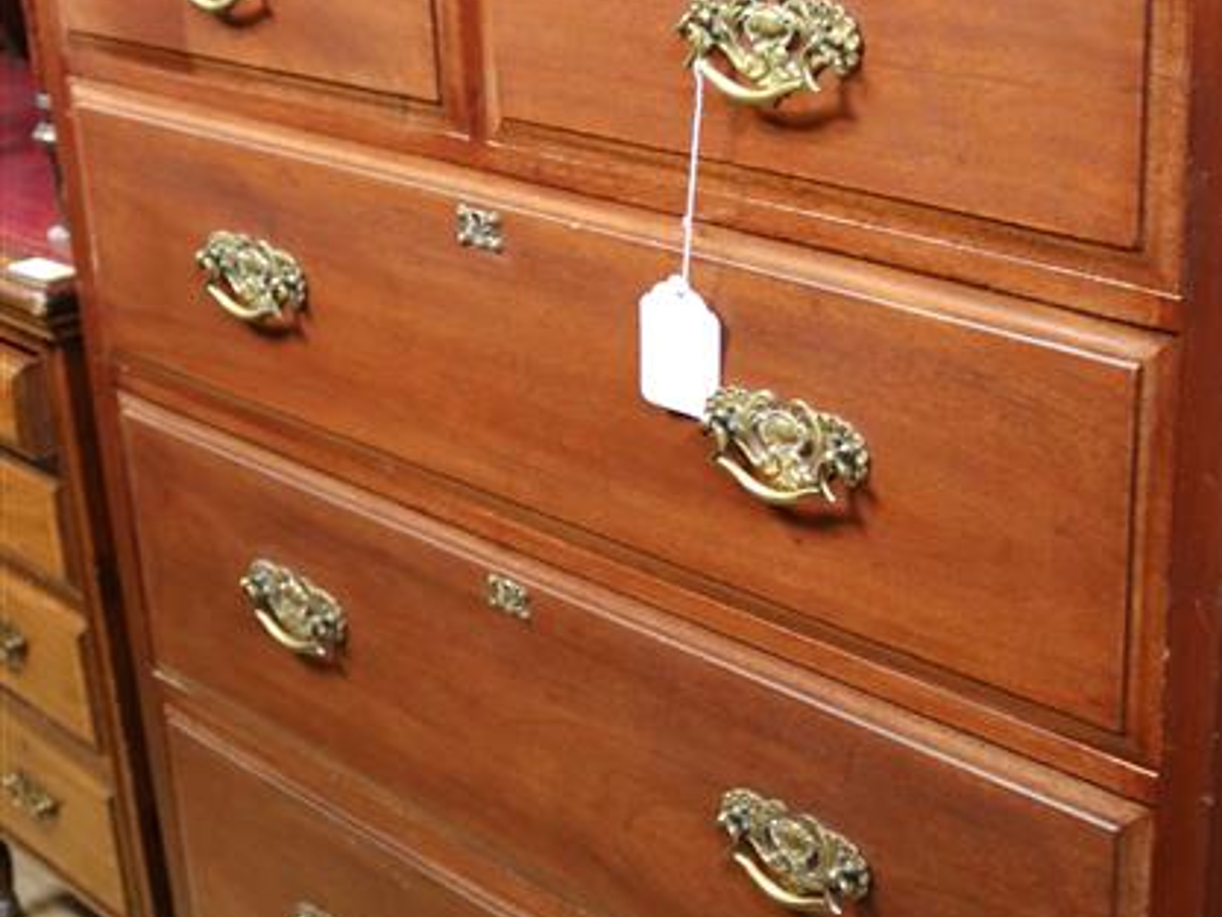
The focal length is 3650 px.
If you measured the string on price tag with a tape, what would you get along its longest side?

0.18 m

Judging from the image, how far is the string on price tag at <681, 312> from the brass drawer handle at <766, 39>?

0.17 m

